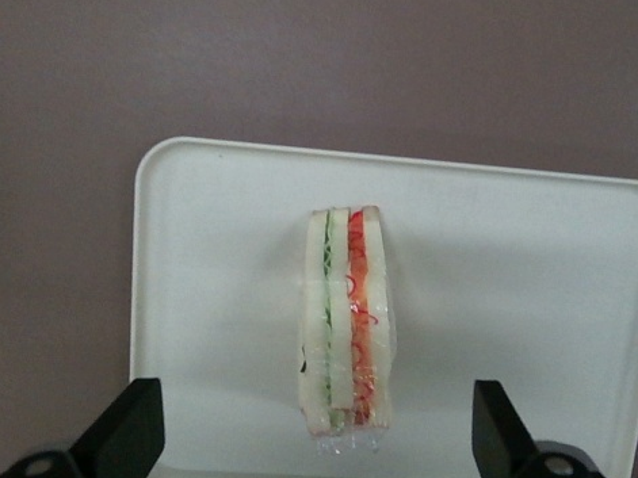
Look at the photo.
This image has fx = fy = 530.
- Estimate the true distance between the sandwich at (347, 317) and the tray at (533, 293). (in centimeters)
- about 14.9 cm
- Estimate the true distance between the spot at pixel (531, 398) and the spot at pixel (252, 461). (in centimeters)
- about 21.3 cm
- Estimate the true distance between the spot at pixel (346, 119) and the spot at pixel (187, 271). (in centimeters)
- about 15.2 cm
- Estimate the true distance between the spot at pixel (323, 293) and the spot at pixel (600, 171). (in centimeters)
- about 21.2 cm
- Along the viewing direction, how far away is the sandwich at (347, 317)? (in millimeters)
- about 310 mm
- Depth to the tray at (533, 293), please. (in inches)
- about 14.5 in
